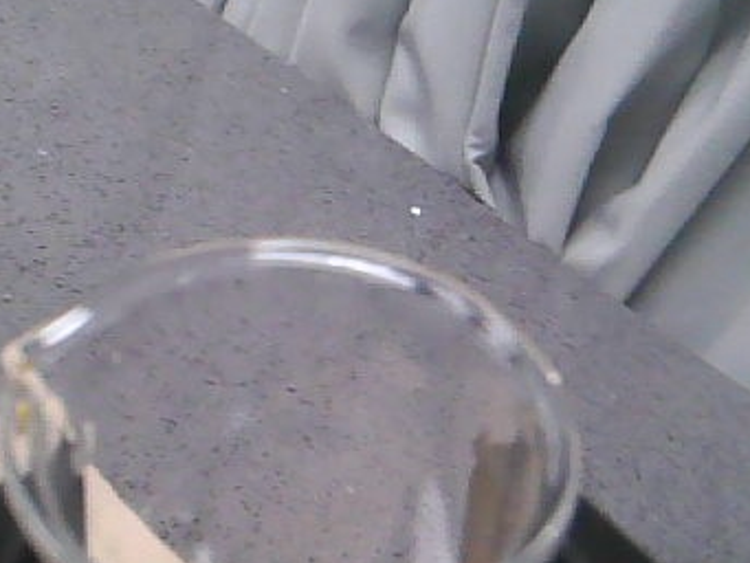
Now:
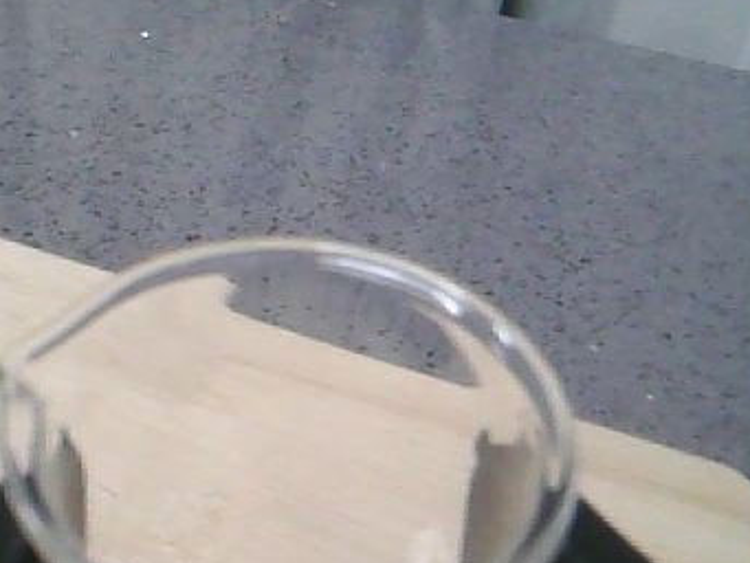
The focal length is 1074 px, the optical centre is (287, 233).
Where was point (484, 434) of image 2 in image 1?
moved
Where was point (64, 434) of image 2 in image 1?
moved
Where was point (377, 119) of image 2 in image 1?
hidden
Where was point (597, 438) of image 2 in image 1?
out of view
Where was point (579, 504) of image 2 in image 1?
on the gripper
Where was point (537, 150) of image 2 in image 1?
[626, 509]
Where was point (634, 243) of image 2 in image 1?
out of view
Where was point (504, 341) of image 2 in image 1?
moved
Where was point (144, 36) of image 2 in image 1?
hidden
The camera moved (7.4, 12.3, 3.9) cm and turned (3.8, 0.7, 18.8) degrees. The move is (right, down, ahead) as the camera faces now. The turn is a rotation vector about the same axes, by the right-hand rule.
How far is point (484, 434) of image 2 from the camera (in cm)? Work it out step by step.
Match in image 1: it moved, so can't triangulate
Depth ≈ 11.0 cm
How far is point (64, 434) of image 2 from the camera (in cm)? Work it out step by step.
Match in image 1: it moved, so can't triangulate
Depth ≈ 10.5 cm
